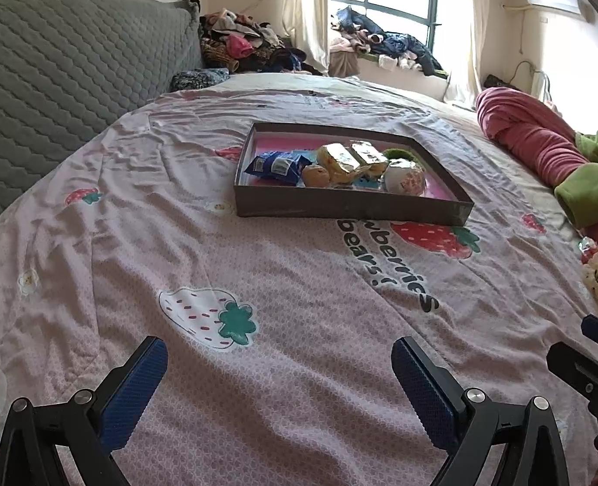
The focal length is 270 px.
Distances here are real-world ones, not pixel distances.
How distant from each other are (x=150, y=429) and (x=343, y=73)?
2.859 m

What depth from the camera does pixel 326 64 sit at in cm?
208.5

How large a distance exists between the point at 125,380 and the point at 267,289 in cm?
14.8

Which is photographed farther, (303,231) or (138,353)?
(303,231)

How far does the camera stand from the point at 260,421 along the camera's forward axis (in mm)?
124

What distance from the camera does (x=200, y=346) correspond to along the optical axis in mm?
155

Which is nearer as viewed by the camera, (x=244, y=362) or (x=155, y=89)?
(x=244, y=362)

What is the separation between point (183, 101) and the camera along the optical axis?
667mm

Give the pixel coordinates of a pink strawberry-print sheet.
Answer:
[243,267]

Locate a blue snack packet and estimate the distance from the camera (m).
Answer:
(275, 166), 0.323 m

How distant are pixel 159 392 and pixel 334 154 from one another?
335 mm

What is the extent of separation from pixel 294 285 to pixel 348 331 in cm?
5.9

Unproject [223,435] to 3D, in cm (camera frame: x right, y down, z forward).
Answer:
(-4.0, 10.5, 11.5)

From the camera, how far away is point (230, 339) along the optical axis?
0.170 meters

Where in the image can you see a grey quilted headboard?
(26,94)

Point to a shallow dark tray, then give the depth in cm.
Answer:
[347,211], 29.7 cm

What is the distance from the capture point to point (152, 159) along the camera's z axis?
38.5 cm

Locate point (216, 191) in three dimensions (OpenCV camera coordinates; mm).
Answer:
(-103, -66, 323)

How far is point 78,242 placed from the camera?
21.7 centimetres

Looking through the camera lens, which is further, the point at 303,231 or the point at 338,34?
the point at 338,34

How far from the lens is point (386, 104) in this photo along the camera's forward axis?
0.811 meters

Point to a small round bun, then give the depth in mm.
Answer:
(315,176), 316 mm
